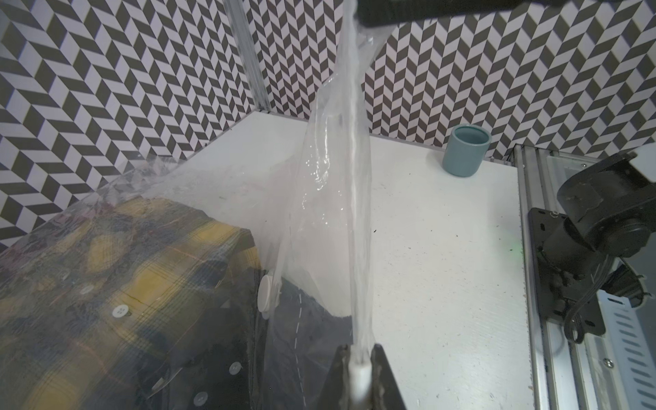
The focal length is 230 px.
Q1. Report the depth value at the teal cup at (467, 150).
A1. Around 430mm.

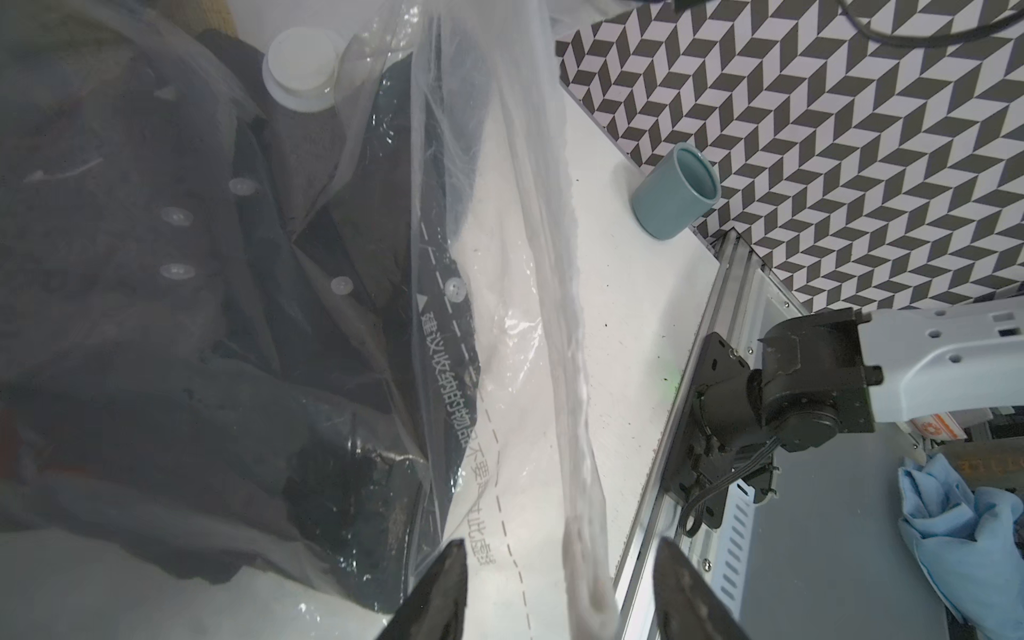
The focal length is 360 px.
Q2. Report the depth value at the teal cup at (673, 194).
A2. Around 395mm.

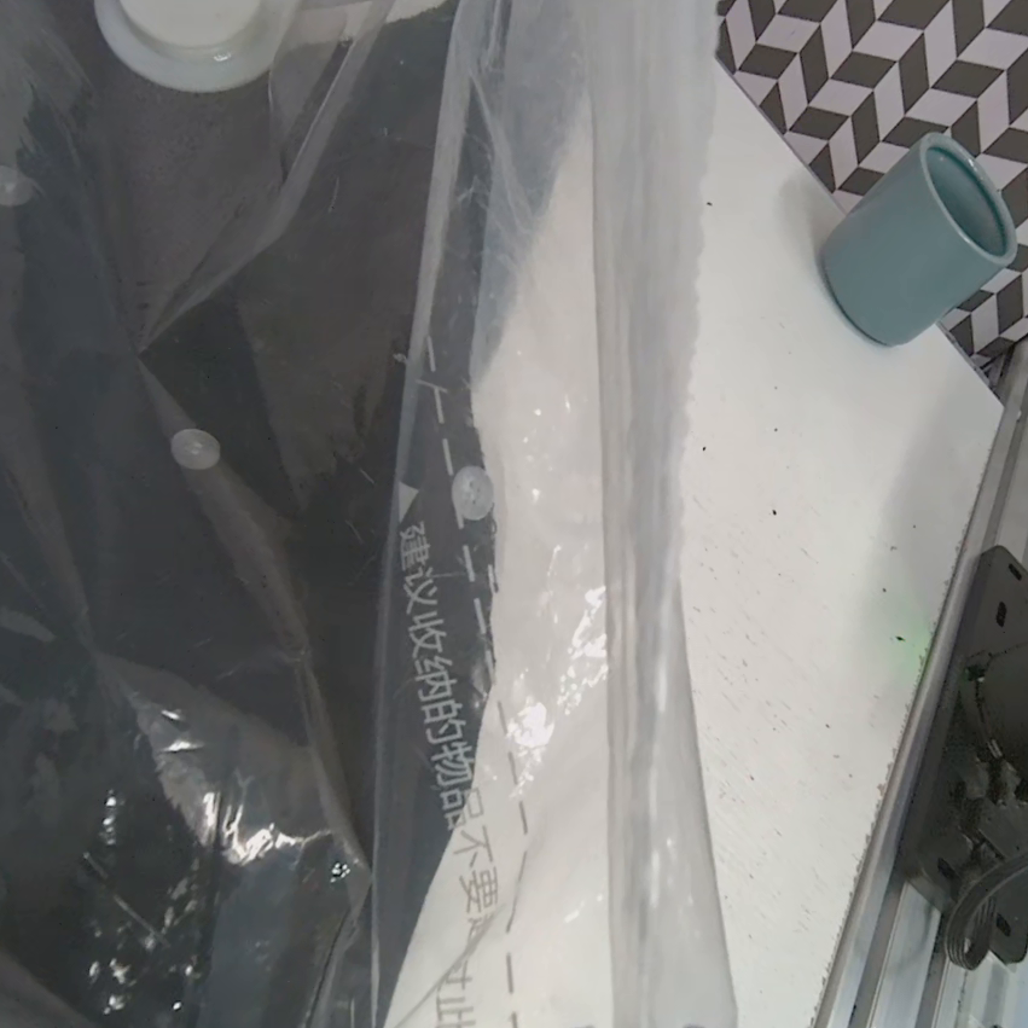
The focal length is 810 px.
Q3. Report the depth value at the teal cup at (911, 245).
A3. Around 415mm.

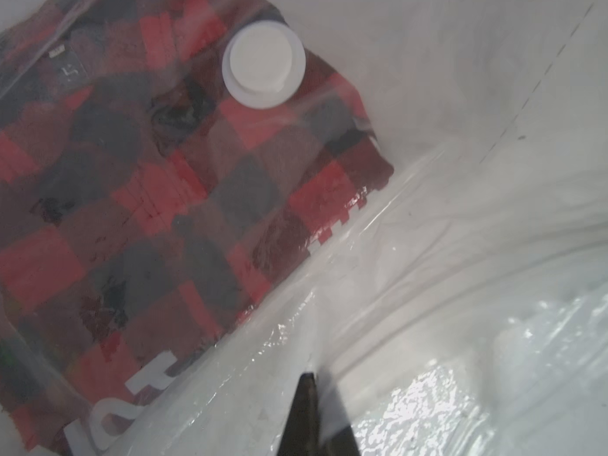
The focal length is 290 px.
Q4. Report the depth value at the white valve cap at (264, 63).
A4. Around 164mm.

